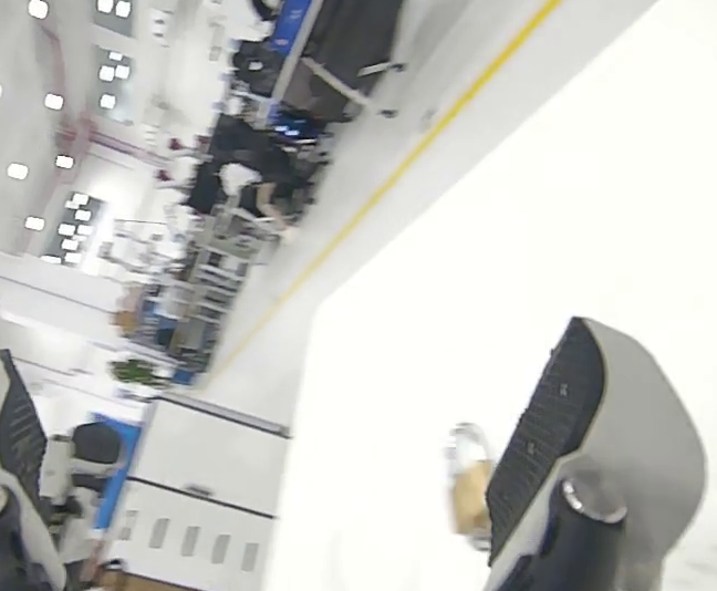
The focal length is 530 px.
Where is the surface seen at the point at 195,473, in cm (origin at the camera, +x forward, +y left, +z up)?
(215.1, 67.7, -75.3)

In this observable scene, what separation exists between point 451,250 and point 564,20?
67.87 inches

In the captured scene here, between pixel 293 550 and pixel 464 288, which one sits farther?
pixel 293 550

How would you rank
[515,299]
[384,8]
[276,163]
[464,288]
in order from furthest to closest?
[276,163] → [384,8] → [464,288] → [515,299]

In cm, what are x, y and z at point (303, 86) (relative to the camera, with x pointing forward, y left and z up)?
(423.8, 41.6, 167.1)

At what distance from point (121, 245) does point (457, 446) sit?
19.755 feet

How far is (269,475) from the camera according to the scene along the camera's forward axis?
2.314m

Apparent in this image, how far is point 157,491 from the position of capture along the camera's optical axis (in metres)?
2.038

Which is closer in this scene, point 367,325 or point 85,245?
point 367,325

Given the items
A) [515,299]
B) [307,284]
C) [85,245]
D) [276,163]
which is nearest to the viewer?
[515,299]

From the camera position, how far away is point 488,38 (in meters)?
2.442

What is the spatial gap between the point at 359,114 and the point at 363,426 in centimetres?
408.9

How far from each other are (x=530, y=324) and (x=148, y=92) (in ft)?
22.390

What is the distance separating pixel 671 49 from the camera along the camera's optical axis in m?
0.352

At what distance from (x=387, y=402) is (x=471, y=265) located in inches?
6.23

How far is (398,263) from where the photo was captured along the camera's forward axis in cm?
62.9

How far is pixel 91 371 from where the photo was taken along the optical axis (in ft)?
19.080

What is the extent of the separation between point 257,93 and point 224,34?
1.930ft

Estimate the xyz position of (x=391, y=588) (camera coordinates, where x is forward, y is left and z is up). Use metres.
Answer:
(0.433, -0.030, -0.239)

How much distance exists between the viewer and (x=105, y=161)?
5.908 meters

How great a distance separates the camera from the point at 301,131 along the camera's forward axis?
5143 millimetres

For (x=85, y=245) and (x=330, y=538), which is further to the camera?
(x=85, y=245)

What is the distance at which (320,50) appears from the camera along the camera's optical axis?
10.912ft
